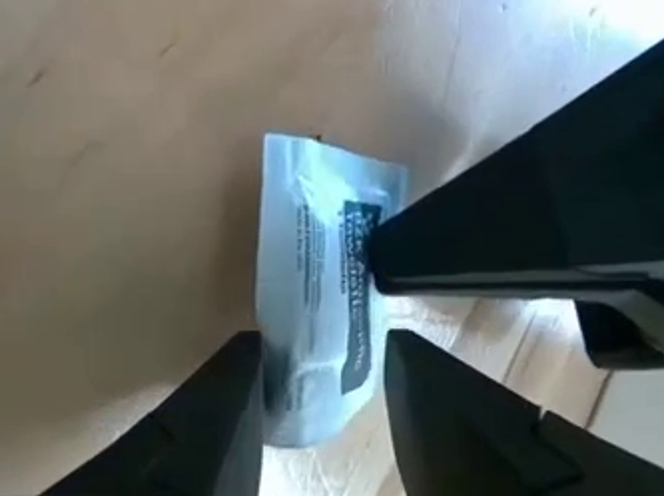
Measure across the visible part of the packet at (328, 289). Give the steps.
Actual size ≈ 5.1 cm
Opposite edges: (320, 441), (336, 148)
Size in the image = sqrt((336 - 320)^2 + (441 - 148)^2) = 293 px
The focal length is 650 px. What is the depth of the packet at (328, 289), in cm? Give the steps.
Distance from the camera = focal length * actual size / size in the image = 650 * 5.1 / 293 = 11.3 cm
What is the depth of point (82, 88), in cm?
7.8
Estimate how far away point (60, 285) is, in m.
0.081
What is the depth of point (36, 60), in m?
0.073
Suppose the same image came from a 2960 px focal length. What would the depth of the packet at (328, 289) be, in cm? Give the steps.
Distance from the camera = focal length * actual size / size in the image = 2960 * 5.1 / 293 = 51.5 cm
